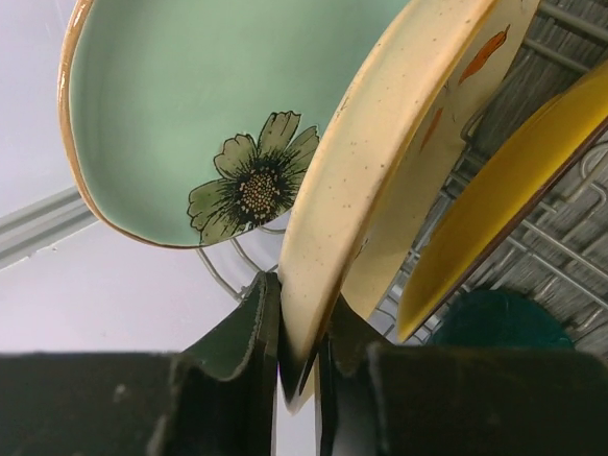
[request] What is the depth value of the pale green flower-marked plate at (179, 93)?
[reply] 16.0 cm
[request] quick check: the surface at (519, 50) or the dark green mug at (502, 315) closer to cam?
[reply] the surface at (519, 50)
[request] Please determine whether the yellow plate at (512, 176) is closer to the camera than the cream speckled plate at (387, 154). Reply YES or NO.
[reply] NO
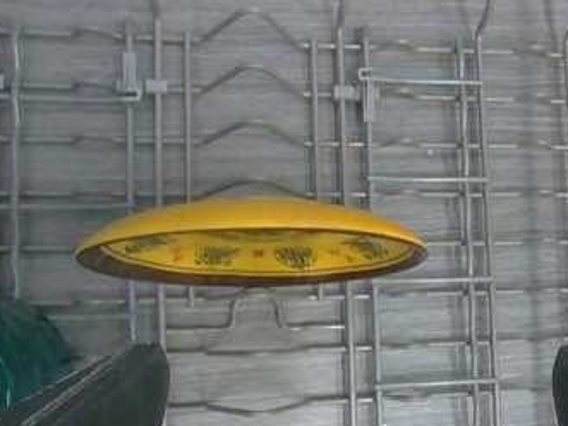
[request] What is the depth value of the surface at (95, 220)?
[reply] 37.5 cm
